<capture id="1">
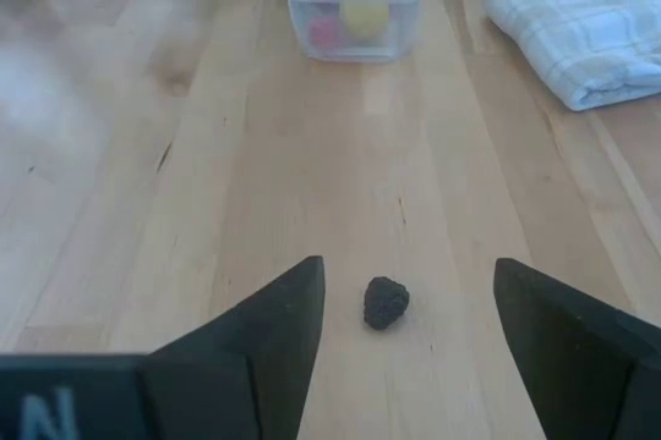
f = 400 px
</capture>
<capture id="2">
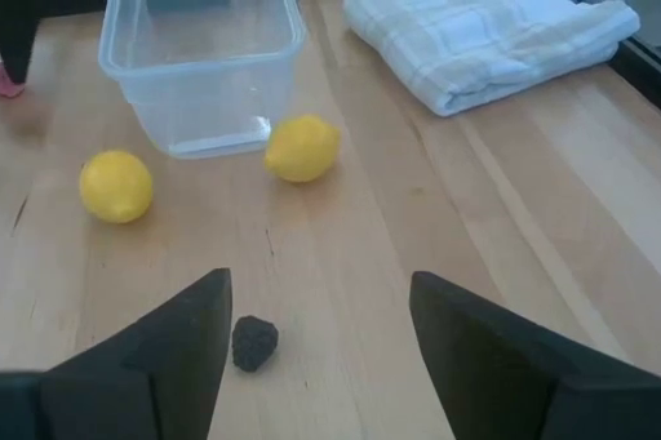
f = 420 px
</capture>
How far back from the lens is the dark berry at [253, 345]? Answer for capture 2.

20.9 centimeters

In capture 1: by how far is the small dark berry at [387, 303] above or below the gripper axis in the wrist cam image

5.8 centimeters down

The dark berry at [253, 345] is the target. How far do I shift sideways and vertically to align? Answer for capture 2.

2.6 centimeters to the left, then 7.0 centimeters down

